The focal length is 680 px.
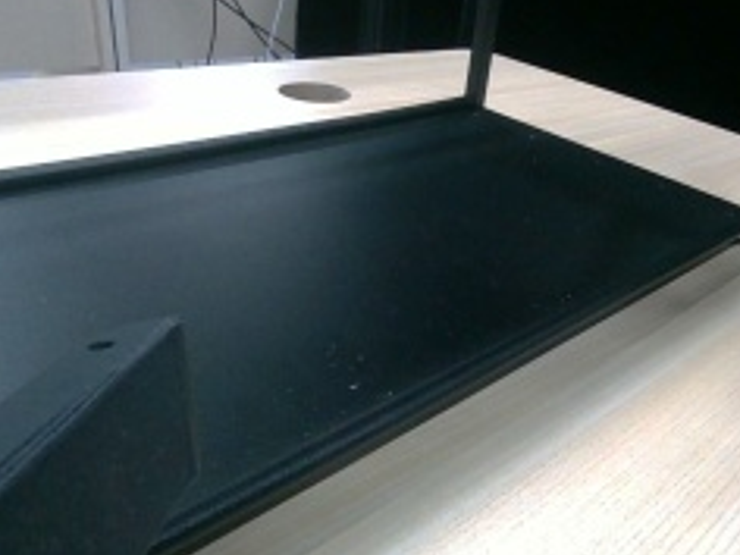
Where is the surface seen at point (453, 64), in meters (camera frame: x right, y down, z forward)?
(0.078, -0.197, 0.626)

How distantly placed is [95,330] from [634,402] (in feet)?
0.57

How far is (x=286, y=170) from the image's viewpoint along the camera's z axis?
1.128 feet

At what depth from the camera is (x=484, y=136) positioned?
16.33 inches

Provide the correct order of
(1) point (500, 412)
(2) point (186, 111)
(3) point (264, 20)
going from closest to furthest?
(1) point (500, 412), (2) point (186, 111), (3) point (264, 20)

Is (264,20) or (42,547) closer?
(42,547)

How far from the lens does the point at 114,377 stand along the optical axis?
80 millimetres

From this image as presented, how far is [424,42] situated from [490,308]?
1466 mm

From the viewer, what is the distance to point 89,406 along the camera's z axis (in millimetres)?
74

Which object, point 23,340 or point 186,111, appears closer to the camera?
point 23,340

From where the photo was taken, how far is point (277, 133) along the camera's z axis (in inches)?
14.79

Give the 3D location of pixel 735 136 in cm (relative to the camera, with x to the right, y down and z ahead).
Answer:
(29.1, -11.3, 50.9)

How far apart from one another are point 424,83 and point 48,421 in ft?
1.70

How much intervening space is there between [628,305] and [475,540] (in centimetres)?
13.5

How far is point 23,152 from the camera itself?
1.223ft

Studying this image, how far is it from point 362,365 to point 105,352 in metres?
0.13

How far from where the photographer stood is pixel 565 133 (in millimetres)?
462

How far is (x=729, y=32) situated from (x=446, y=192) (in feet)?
2.85

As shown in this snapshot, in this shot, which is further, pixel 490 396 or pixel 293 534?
pixel 490 396

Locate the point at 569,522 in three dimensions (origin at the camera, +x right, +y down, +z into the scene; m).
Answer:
(0.053, 0.065, 0.174)

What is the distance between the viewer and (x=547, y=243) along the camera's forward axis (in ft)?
0.97

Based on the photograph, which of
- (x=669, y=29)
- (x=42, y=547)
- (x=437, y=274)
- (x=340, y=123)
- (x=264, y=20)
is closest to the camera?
(x=42, y=547)

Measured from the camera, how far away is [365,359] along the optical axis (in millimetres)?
215
